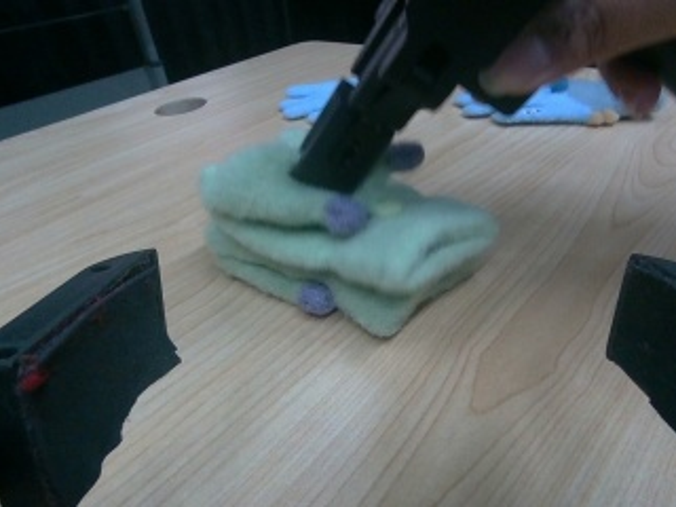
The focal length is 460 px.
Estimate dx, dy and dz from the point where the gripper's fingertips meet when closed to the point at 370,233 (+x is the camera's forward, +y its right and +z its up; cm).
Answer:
(5.9, 0.1, 1.5)

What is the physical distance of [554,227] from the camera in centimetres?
22.1

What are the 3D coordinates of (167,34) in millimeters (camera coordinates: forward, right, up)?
(1551, -574, 739)

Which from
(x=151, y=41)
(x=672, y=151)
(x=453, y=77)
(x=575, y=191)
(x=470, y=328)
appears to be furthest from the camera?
(x=151, y=41)

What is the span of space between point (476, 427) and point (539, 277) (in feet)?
0.263

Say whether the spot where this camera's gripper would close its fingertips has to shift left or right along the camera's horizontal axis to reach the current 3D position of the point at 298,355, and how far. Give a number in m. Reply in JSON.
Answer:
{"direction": "left", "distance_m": 0.026}

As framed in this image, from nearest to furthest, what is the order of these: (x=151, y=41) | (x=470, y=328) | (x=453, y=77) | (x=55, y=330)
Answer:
(x=55, y=330) → (x=453, y=77) → (x=470, y=328) → (x=151, y=41)

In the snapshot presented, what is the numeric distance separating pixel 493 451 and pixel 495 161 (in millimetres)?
194

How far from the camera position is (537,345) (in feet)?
0.541

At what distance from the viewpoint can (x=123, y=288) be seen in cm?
7.8

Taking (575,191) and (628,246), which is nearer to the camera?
(628,246)

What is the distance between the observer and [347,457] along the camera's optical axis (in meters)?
0.139

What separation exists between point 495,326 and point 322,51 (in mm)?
488

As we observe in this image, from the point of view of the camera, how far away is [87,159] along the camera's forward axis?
36.3 centimetres

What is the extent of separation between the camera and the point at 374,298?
172 millimetres

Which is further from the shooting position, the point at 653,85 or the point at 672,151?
the point at 672,151

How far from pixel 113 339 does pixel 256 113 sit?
14.10 inches

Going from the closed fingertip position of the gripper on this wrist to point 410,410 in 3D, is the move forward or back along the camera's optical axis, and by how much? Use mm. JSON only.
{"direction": "forward", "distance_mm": 36}

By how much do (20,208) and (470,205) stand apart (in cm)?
28.9

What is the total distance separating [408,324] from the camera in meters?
0.180

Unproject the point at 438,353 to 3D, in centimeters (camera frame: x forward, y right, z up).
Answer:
(16.6, 3.7, -3.7)

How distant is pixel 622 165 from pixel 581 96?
0.084 meters

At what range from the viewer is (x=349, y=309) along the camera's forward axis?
17.7 centimetres

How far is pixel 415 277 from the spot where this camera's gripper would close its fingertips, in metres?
0.053

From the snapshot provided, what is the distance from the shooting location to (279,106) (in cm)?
39.9

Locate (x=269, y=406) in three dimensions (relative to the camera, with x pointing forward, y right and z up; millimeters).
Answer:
(156, -23, -52)

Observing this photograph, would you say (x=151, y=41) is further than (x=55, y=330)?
Yes
